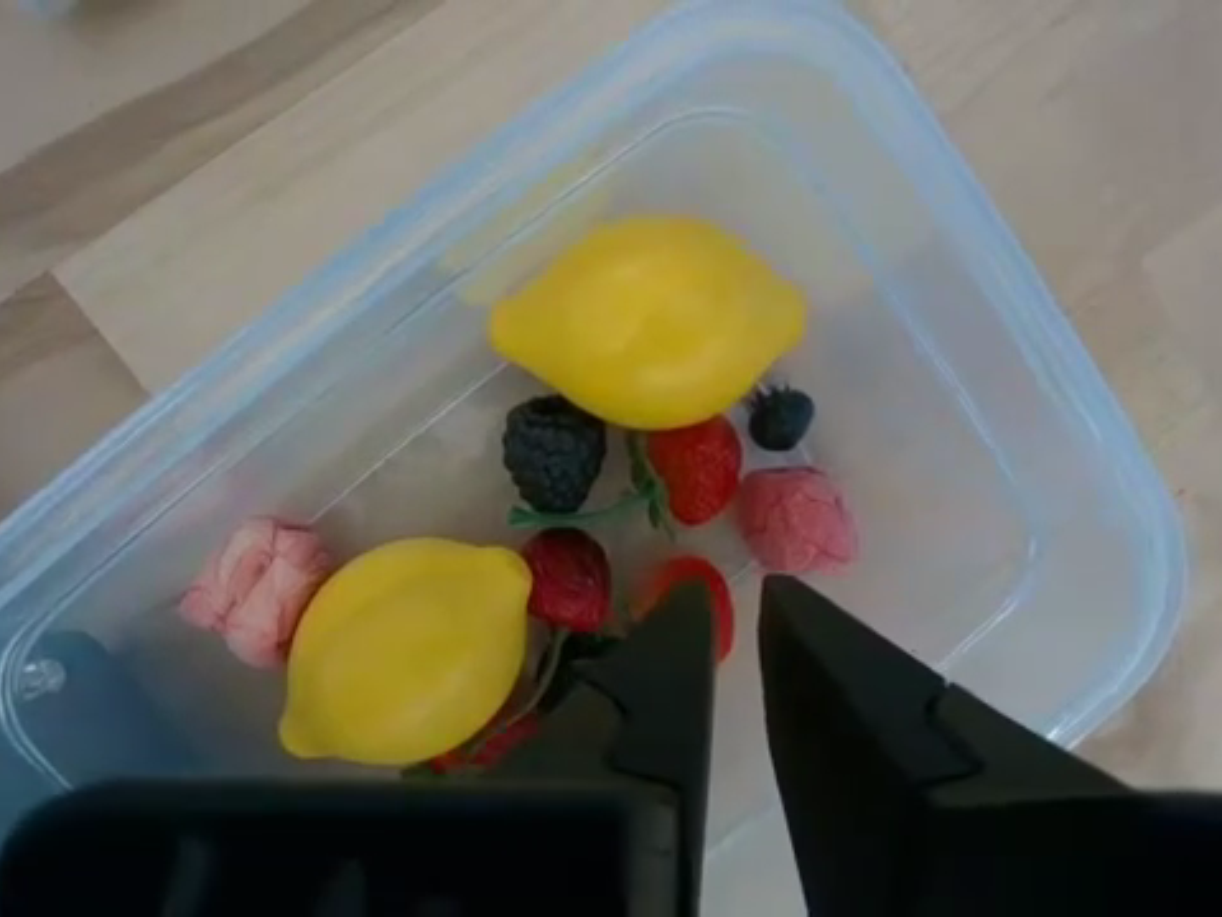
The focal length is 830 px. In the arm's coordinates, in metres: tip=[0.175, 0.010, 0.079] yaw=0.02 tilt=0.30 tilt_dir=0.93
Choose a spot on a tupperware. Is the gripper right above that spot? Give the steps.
Tupperware: at (655, 138)
Going straight down, the gripper lands at: (611, 508)
Gap right in the image ≈ 0.011 m
Gap up in the image ≈ 0.086 m
Image right, in the arm's axes = (cos(yaw), sin(yaw)) = (cos(0.02), sin(0.02)) = (1.000, 0.020)
Image up, in the arm's axes = (-sin(yaw), cos(yaw)) = (-0.020, 1.000)
Move = gap right · image right + gap up · image up = 0.011 · (1.000, 0.020) + 0.086 · (-0.020, 1.000) = (0.009, 0.086) m
Target = tip + move = (0.175, 0.010) + (0.009, 0.086) = (0.184, 0.096) m
Distance to move = √(0.009² + 0.086²) = 0.086 m
Lined up (within 0.02 m)? 0.086 ≥ 0.02, so no
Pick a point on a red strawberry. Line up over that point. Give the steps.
Red strawberry: at (568, 602)
Going straight down, the gripper lands at: (611, 508)
Gap right in the image ≈ -0.012 m
Gap up in the image ≈ -0.018 m
Image right, in the arm's axes = (cos(yaw), sin(yaw)) = (cos(0.02), sin(0.02)) = (1.000, 0.020)
Image up, in the arm's axes = (-sin(yaw), cos(yaw)) = (-0.020, 1.000)
Move = gap right · image right + gap up · image up = -0.012 · (1.000, 0.020) + (-0.018) · (-0.020, 1.000) = (-0.012, -0.018) m
Target = tip + move = (0.175, 0.010) + (-0.012, -0.018) = (0.163, -0.008) m
Distance to move = √((-0.012)² + (-0.018)²) = 0.022 m
Lined up before moving (within 0.02 m)? 0.022 ≥ 0.02, so no
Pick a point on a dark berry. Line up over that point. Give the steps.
Dark berry: at (553, 434)
Going straight down, the gripper lands at: (611, 508)
Gap right in the image ≈ -0.015 m
Gap up in the image ≈ 0.018 m
Image right, in the arm's axes = (cos(yaw), sin(yaw)) = (cos(0.02), sin(0.02)) = (1.000, 0.020)
Image up, in the arm's axes = (-sin(yaw), cos(yaw)) = (-0.020, 1.000)
Move = gap right · image right + gap up · image up = -0.015 · (1.000, 0.020) + 0.018 · (-0.020, 1.000) = (-0.015, 0.018) m
Target = tip + move = (0.175, 0.010) + (-0.015, 0.018) = (0.160, 0.028) m
Distance to move = √((-0.015)² + 0.018²) = 0.023 m
Lined up before moving (within 0.02 m)? 0.023 ≥ 0.02, so no
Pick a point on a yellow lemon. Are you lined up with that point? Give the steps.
Yellow lemon: at (411, 635)
Going straight down, the gripper lands at: (611, 508)
Gap right in the image ≈ -0.044 m
Gap up in the image ≈ -0.019 m
Image right, in the arm's axes = (cos(yaw), sin(yaw)) = (cos(0.02), sin(0.02)) = (1.000, 0.020)
Image up, in the arm's axes = (-sin(yaw), cos(yaw)) = (-0.020, 1.000)
Move = gap right · image right + gap up · image up = -0.044 · (1.000, 0.020) + (-0.019) · (-0.020, 1.000) = (-0.044, -0.020) m
Target = tip + move = (0.175, 0.010) + (-0.044, -0.020) = (0.131, -0.010) m
Distance to move = √((-0.044)² + (-0.020)²) = 0.048 m
Lined up (within 0.02 m)? 0.048 ≥ 0.02, so no
